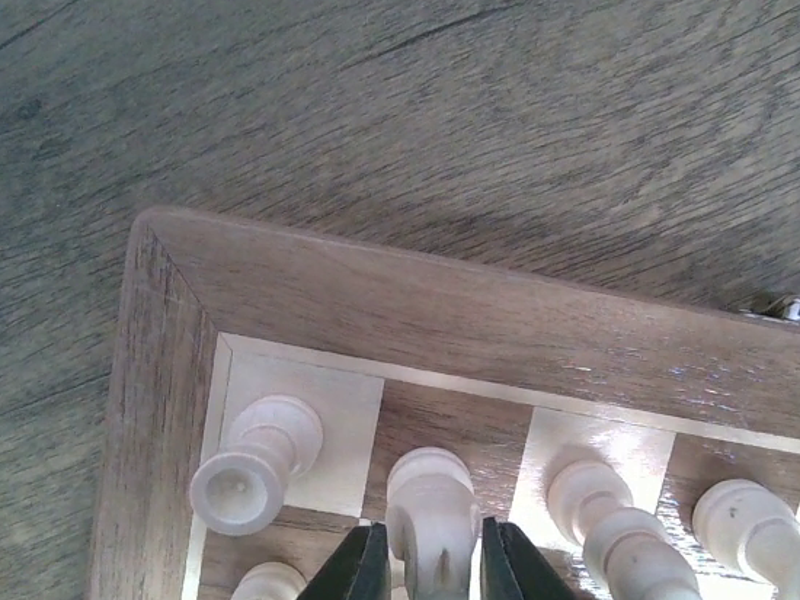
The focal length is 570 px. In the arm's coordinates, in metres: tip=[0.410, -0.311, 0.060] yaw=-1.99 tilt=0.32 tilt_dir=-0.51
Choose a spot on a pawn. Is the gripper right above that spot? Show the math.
Pawn: pixel (629, 555)
Going straight down, the gripper lands at: (437, 556)
Gap right in the picture ≈ 0.029 m
Gap up in the picture ≈ 0.004 m
Picture right, in the arm's axes = (cos(yaw), sin(yaw)) = (cos(-1.99), sin(-1.99)) = (-0.407, -0.913)
Picture up, in the arm's axes = (-sin(yaw), cos(yaw)) = (0.913, -0.407)
Move = gap right * picture right + gap up * picture up = 0.029 * (-0.407, -0.913) + 0.004 * (0.913, -0.407) = (-0.008, -0.028) m
Goal = tip + move = (0.410, -0.311) + (-0.008, -0.028) = (0.402, -0.339) m
Distance to move = sqrt((-0.008)^2 + (-0.028)^2) = 0.029 m
Lined up (within 0.02 m)? 0.029 >= 0.02, so no
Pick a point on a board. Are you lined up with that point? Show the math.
Board: pixel (506, 369)
Going straight down, the gripper lands at: (437, 556)
Gap right in the picture ≈ 0.016 m
Gap up in the picture ≈ 0.029 m
Picture right, in the arm's axes = (cos(yaw), sin(yaw)) = (cos(-1.99), sin(-1.99)) = (-0.407, -0.913)
Picture up, in the arm's axes = (-sin(yaw), cos(yaw)) = (0.913, -0.407)
Move = gap right * picture right + gap up * picture up = 0.016 * (-0.407, -0.913) + 0.029 * (0.913, -0.407) = (0.020, -0.026) m
Goal = tip + move = (0.410, -0.311) + (0.020, -0.026) = (0.430, -0.337) m
Distance to move = sqrt(0.020^2 + (-0.026)^2) = 0.033 m
Lined up (within 0.02 m)? 0.033 >= 0.02, so no
